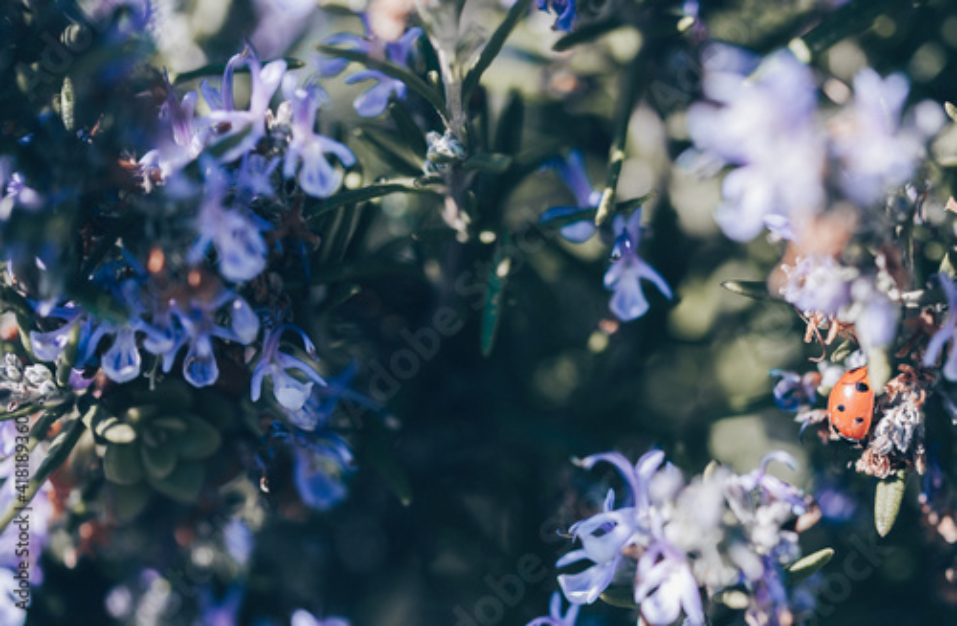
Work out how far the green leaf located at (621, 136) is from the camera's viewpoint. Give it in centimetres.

11.3

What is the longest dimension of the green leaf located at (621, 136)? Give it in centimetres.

1.8

